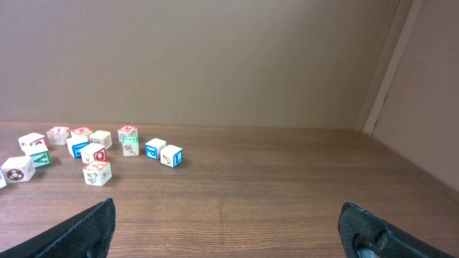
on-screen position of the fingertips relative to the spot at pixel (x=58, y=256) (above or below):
above
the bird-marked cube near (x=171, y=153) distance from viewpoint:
0.446 m
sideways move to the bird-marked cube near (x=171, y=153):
0.110 m to the left
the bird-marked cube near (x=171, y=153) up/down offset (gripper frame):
0.157 m down
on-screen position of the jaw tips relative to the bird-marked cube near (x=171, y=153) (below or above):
below
